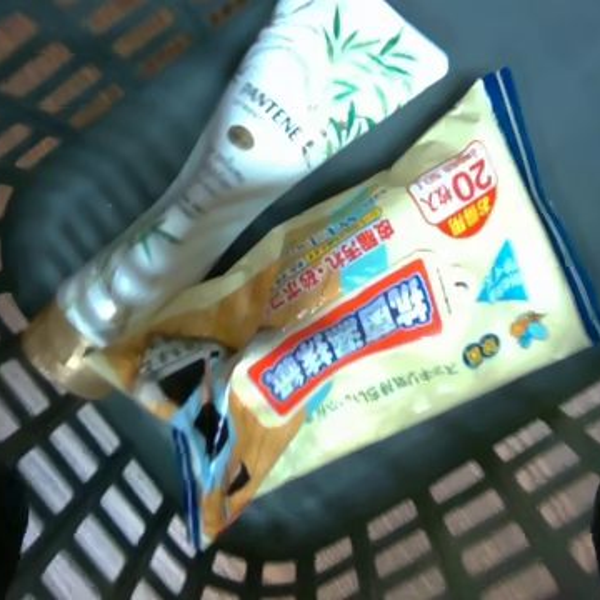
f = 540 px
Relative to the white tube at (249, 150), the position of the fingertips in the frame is lower.
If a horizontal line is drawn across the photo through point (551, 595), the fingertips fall above it.
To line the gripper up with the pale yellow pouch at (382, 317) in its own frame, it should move 36 millimetres right and 39 millimetres down.
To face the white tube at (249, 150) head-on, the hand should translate 20 millimetres left and 32 millimetres up.
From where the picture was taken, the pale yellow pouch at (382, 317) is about 238 millimetres away.
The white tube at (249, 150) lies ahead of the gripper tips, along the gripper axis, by 146 millimetres.
